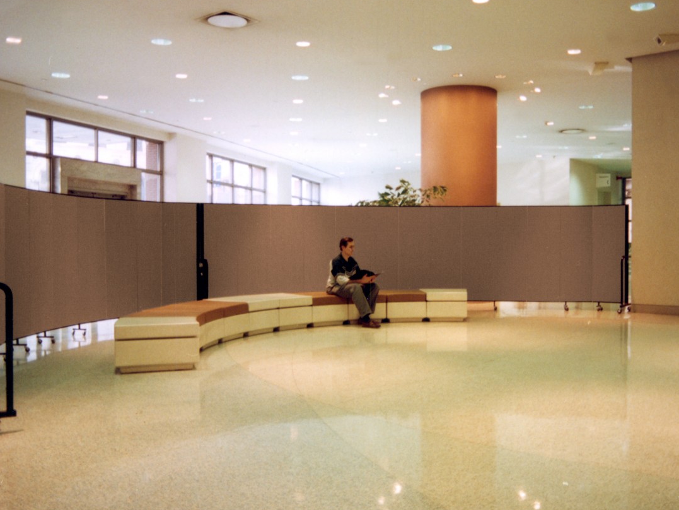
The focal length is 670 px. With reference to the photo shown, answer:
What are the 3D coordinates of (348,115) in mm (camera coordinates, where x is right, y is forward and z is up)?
(241, 18399, 3827)

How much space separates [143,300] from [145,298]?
0.19 ft

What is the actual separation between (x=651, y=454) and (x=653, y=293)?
9.09 metres

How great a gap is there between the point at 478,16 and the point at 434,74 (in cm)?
378

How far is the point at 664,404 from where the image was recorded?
5.73 m

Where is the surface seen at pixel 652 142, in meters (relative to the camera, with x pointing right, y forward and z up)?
(5.82, 12.56, 2.09)

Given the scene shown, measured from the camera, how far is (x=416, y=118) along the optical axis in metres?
19.1

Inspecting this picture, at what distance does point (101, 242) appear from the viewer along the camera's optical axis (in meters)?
9.90

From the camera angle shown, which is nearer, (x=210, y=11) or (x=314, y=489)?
(x=314, y=489)

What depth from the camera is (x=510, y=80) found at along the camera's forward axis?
14514 mm

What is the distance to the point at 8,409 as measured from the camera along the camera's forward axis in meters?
5.07

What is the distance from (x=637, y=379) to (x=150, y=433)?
476 cm

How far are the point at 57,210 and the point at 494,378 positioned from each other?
6120mm

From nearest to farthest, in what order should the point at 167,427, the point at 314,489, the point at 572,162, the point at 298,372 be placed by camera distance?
the point at 314,489 < the point at 167,427 < the point at 298,372 < the point at 572,162

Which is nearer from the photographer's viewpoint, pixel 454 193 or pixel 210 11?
pixel 210 11

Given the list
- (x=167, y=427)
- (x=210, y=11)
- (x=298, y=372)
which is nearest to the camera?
(x=167, y=427)

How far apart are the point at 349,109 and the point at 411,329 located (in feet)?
28.4

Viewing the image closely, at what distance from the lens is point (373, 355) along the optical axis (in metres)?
8.08

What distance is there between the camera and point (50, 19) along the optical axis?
10167mm

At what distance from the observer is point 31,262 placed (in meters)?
8.47

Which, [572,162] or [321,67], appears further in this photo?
[572,162]

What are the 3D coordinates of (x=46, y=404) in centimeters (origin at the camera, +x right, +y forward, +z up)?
(-251, 570, -128)

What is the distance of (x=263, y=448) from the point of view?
4.48m
